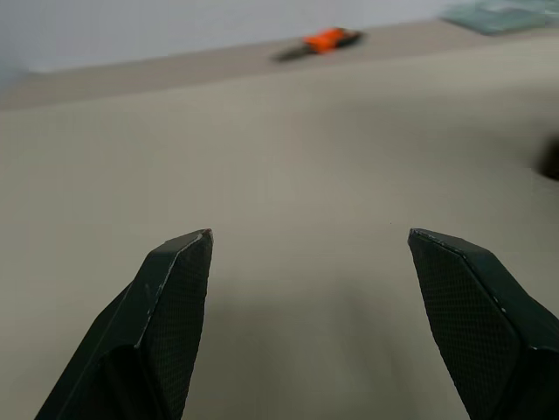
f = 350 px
**How far into the scene is the surface at (327, 360), counting from the camera? [millimeters]**
approx. 102mm

**Tell me the distance from the camera to the surface at (454, 269). [millimeters]**
approx. 76mm

**From where this photo was taken, how far away is the surface at (277, 61)? [millimeters]**
approx. 480mm

**Compute the depth of the surface at (478, 36) in camera coordinates. [millimeters]**
approx. 484mm

